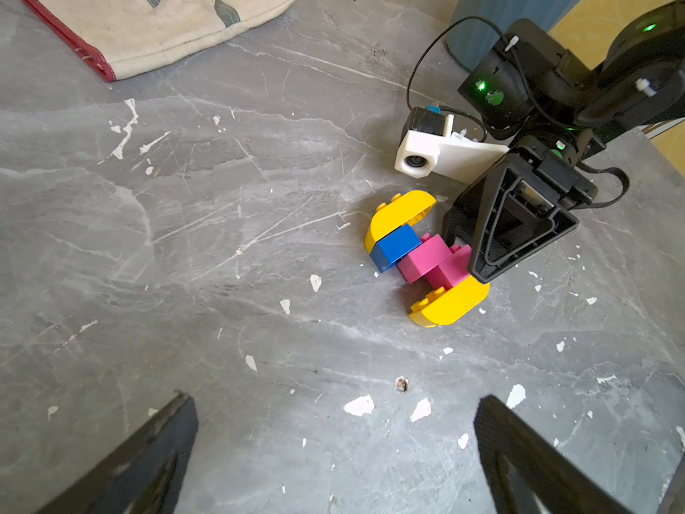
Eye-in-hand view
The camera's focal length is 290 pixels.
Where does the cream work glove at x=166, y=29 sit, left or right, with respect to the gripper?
Easy: left.
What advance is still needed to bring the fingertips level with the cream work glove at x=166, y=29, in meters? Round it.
Around 0.27 meters forward.
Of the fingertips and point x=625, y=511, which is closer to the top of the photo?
The fingertips are closer to the top edge than point x=625, y=511.
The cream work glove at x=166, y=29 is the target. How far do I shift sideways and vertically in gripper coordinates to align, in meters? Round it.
It's 0.16 meters left and 0.14 meters up in the gripper's frame.
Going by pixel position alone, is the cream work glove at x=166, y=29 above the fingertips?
Yes.
